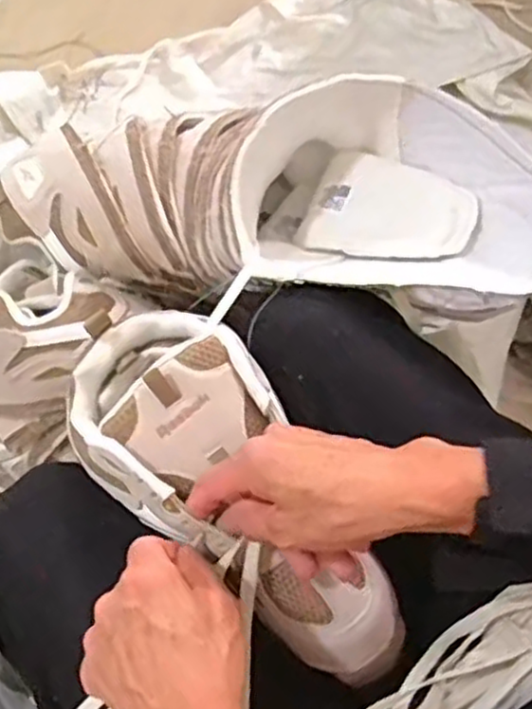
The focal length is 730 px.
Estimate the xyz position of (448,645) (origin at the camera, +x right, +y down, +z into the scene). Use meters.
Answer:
(0.106, 0.169, 0.415)

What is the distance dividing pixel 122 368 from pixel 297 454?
0.149 meters

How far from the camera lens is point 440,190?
0.520m

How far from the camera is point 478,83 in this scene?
869 mm

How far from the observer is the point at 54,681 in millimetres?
405

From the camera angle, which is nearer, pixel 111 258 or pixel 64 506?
pixel 64 506

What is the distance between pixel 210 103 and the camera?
2.879 feet

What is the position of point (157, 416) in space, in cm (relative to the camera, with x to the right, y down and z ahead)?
(-6.1, 3.5, 40.8)

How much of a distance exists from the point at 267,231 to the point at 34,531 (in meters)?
0.297

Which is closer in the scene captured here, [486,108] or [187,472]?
[187,472]

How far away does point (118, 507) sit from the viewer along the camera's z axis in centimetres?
43.7

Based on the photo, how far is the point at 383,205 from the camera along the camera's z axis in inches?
21.09

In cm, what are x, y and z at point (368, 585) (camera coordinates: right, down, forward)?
(6.0, 13.4, 41.7)

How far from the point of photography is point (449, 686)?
0.398 m

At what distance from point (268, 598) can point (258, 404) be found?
0.113 meters

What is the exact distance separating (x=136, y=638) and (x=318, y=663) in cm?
13.1

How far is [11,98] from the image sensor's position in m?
0.866

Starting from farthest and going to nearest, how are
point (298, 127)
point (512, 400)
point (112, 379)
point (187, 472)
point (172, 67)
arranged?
point (172, 67)
point (512, 400)
point (298, 127)
point (112, 379)
point (187, 472)

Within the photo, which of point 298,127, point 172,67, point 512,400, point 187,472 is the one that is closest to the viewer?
point 187,472

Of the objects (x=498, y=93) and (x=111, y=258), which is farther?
(x=498, y=93)

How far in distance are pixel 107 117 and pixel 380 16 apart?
0.353 meters

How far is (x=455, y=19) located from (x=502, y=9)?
0.378 ft

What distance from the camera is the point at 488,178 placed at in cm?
50.2
